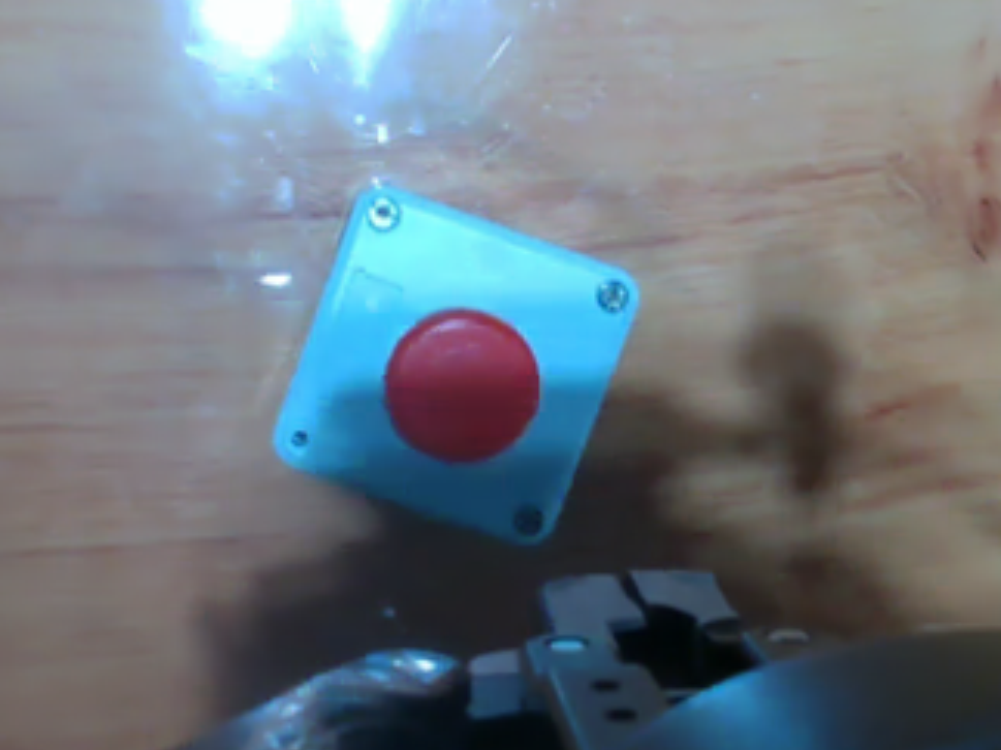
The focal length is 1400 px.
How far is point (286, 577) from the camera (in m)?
0.41
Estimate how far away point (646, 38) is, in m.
0.39
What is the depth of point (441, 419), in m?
0.32
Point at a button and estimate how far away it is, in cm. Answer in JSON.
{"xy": [466, 364], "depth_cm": 31.1}
